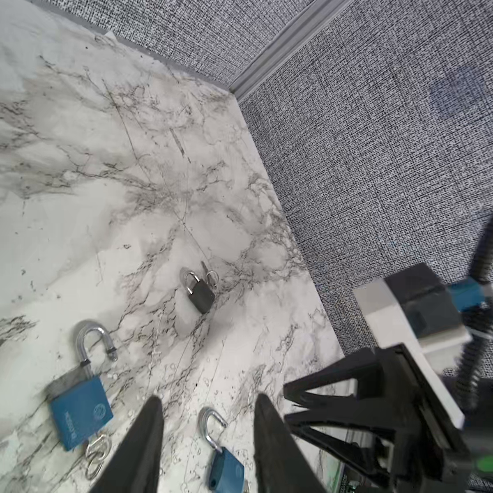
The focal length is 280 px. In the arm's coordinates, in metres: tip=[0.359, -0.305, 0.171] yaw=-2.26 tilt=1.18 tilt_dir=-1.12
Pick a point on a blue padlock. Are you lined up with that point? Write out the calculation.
Blue padlock: at (78, 406)
Going straight down, the gripper lands at: (204, 412)
Error right in the image ≈ 0.020 m (as if seen from straight overhead; perspective puts the point's pixel left of the landing spot)
Error up in the image ≈ 0.009 m
Image right, in the arm's axes = (cos(yaw), sin(yaw)) = (cos(-2.26), sin(-2.26)) = (-0.636, -0.772)
Image up, in the arm's axes = (-sin(yaw), cos(yaw)) = (0.772, -0.636)
Move = error right × image right + error up × image up = 0.020 × (-0.636, -0.772) + 0.009 × (0.772, -0.636) = (-0.006, -0.021) m
Goal = tip + move = (0.359, -0.305) + (-0.006, -0.021) = (0.353, -0.326) m
Length of the move = √((-0.006)² + (-0.021)²) = 0.022 m
Lined up (within 0.02 m)? 0.022 ≥ 0.02, so no
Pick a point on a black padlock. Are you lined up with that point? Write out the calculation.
Black padlock: at (201, 295)
Going straight down, the gripper lands at: (204, 412)
Error right in the image ≈ 0.147 m
Error up in the image ≈ 0.126 m
Image right, in the arm's axes = (cos(yaw), sin(yaw)) = (cos(-2.26), sin(-2.26)) = (-0.636, -0.772)
Image up, in the arm's axes = (-sin(yaw), cos(yaw)) = (0.772, -0.636)
Move = error right × image right + error up × image up = 0.147 × (-0.636, -0.772) + 0.126 × (0.772, -0.636) = (0.004, -0.194) m
Goal = tip + move = (0.359, -0.305) + (0.004, -0.194) = (0.363, -0.499) m
Length of the move = √(0.004² + (-0.194)²) = 0.194 m
Lined up (within 0.02 m)? 0.194 ≥ 0.02, so no
